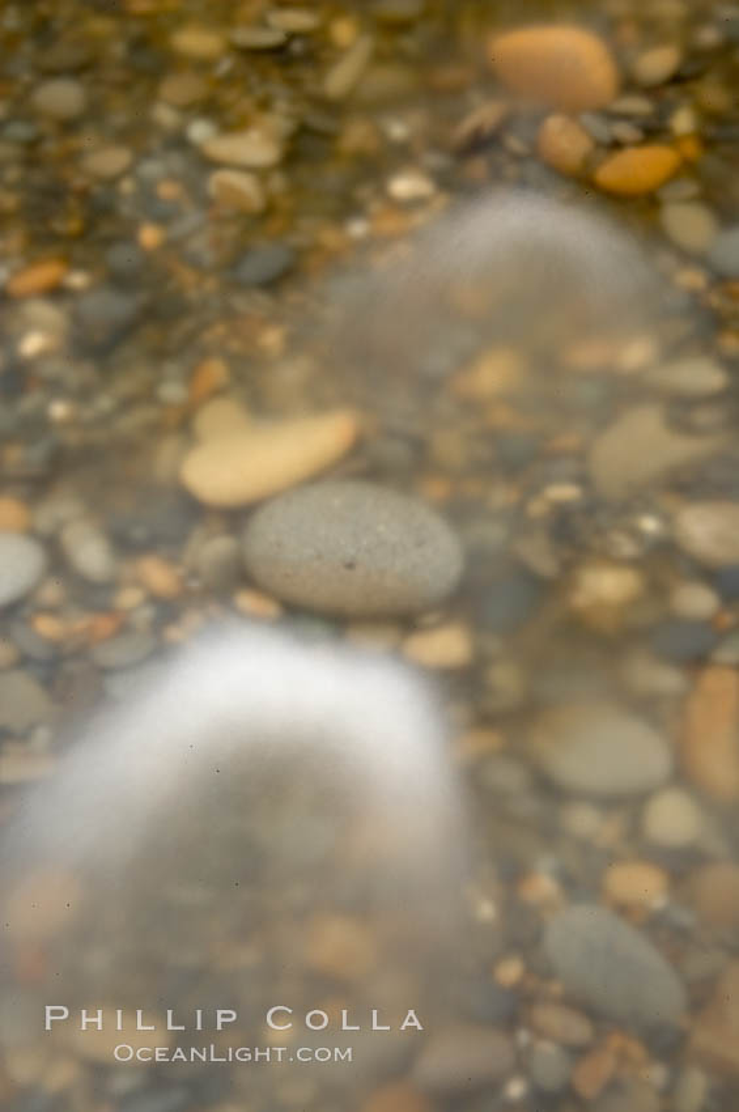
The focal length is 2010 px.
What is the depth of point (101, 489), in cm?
81.8
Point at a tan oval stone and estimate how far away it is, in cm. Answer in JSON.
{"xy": [266, 458], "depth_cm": 81.5}
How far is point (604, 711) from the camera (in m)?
0.748
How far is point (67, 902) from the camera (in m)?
0.712
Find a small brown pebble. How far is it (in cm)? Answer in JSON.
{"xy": [556, 66], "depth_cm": 95.6}
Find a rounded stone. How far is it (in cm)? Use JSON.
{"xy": [353, 550], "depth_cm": 76.9}
